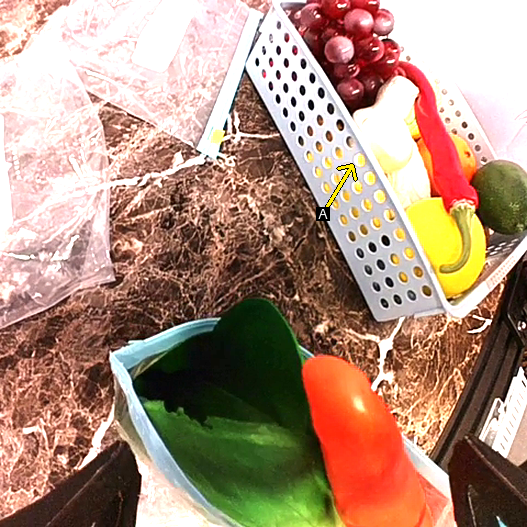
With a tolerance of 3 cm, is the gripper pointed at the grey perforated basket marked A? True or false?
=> False
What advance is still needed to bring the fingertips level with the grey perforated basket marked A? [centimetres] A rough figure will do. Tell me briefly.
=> Something like 21 cm.
